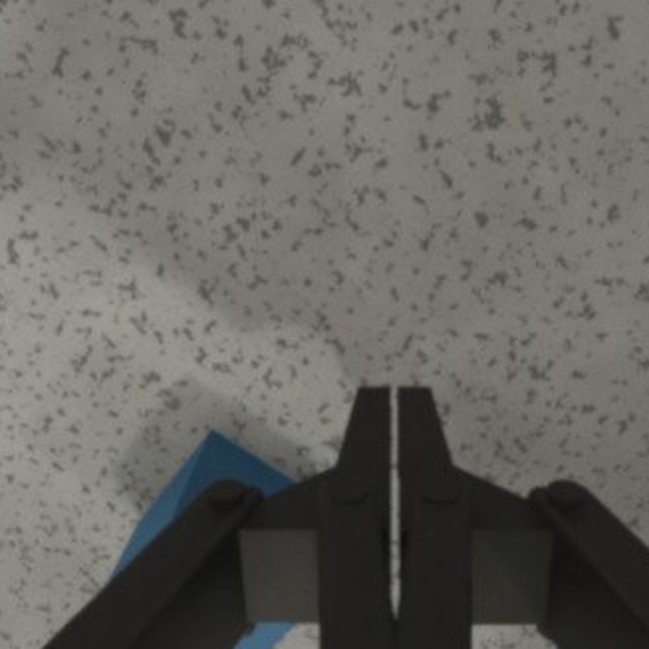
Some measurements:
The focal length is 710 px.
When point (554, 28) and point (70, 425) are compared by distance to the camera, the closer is point (554, 28).
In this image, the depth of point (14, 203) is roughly 12.6 cm.
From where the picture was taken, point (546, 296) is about 12.3 cm away.
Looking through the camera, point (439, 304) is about 12.6 cm away.
